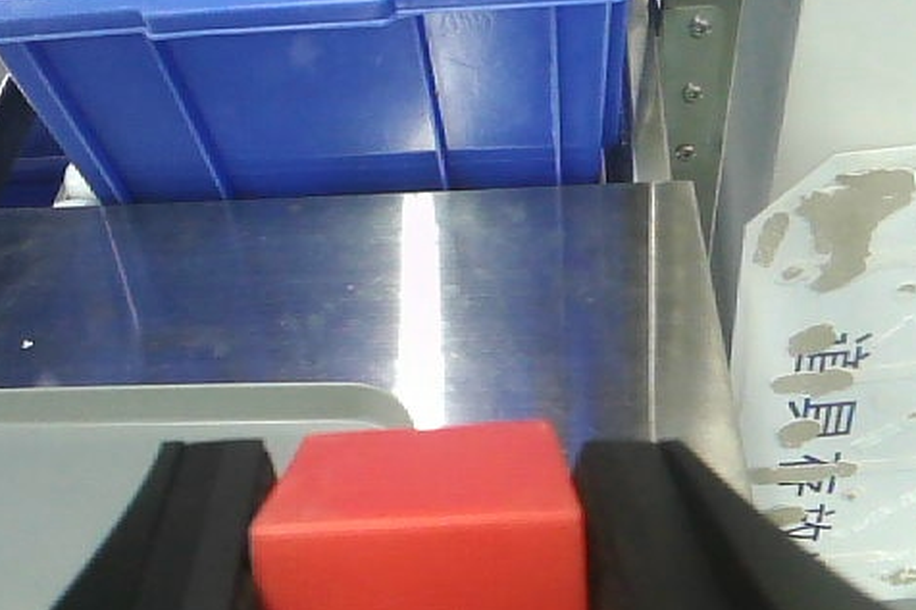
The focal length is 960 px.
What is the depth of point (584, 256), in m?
0.50
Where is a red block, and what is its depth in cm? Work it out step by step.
Location: (422, 557)
Endpoints: (262, 596), (583, 581)
Span in pixels = √((583 − 262)² + (596 − 581)²) = 321 px
Real span ≈ 3.1 cm
Distance = focal length × real span ÷ span in pixels = 960 × 3.1 ÷ 321 = 9.3 cm
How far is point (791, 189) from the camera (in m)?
0.79
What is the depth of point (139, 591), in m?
0.09
